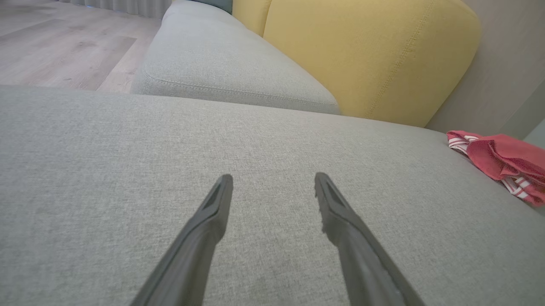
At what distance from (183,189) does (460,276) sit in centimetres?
23.5

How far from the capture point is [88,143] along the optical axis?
17.4 cm

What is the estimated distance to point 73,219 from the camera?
122mm

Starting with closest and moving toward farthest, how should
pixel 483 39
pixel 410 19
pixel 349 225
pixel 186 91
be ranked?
pixel 349 225 → pixel 186 91 → pixel 410 19 → pixel 483 39

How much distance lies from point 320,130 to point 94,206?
0.27 meters

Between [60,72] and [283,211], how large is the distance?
1.48m

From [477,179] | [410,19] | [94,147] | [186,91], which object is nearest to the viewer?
[94,147]

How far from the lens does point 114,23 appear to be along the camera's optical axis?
2075 mm

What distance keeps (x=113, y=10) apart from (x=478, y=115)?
12.482ft

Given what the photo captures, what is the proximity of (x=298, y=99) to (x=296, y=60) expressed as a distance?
51.2 centimetres

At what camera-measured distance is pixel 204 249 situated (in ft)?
0.23

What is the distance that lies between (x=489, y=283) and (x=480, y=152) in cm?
30.1

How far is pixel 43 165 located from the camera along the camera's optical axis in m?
0.15

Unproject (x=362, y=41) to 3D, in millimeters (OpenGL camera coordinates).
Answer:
(272, 365, -617)

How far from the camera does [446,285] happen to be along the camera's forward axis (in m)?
0.15

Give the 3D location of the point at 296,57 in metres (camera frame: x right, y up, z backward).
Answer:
(0.115, 0.491, -0.969)

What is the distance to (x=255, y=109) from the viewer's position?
33.0 centimetres

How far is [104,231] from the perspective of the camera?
0.12 meters

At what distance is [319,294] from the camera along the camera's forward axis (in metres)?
0.13

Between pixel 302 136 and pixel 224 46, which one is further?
pixel 224 46

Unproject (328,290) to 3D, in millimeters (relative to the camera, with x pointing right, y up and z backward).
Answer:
(35, -81, -129)

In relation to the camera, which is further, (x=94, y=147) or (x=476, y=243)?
(x=476, y=243)
